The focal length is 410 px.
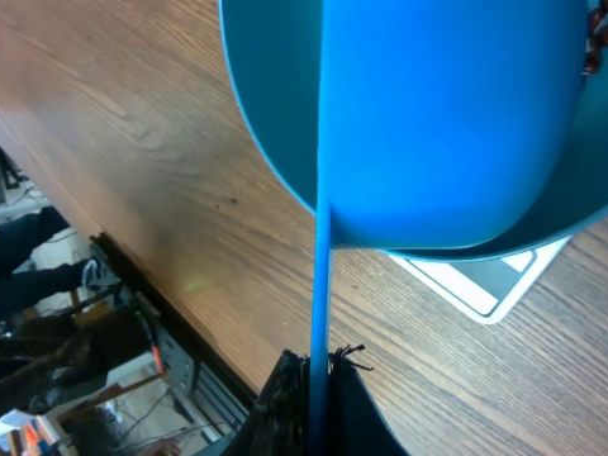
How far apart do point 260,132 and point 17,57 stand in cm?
63.6

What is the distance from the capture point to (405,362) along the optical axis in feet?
0.969

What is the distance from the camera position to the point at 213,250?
0.419m

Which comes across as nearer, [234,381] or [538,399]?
[538,399]

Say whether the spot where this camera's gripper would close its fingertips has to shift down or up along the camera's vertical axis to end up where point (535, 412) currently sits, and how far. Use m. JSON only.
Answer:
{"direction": "down", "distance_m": 0.077}

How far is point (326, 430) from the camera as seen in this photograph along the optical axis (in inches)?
2.74

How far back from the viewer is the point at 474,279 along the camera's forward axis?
0.222 meters

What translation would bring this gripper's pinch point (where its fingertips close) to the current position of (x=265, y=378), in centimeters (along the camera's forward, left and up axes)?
(33.2, 4.4, -12.0)

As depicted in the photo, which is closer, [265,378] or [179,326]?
[265,378]

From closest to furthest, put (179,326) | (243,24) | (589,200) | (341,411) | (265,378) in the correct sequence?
(341,411) → (589,200) → (243,24) → (265,378) → (179,326)

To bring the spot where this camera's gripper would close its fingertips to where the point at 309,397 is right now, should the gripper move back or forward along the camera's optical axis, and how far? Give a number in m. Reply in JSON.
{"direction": "back", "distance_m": 0.023}

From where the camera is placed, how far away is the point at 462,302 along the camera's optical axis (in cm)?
23.3

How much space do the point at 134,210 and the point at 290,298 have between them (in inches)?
10.24

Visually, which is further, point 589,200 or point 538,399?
point 538,399

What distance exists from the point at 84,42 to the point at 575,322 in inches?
21.16

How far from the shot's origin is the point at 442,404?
285mm

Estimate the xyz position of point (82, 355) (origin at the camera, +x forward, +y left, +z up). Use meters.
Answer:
(0.235, 0.122, -0.071)

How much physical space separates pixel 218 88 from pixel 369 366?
25.6 centimetres

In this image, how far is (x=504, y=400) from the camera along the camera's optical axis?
0.251 metres

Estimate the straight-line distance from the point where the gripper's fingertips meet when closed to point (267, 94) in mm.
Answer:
130

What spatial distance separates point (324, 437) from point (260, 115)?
0.141 meters

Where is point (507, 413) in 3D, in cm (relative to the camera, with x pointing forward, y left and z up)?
(25.2, -12.9, -11.8)

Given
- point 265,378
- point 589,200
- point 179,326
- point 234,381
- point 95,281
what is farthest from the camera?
point 95,281

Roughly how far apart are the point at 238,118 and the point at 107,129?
9.63 inches

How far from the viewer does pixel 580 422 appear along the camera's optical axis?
22.2 centimetres

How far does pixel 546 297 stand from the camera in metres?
0.215

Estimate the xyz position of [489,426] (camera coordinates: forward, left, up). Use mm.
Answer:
(263, -123, -131)
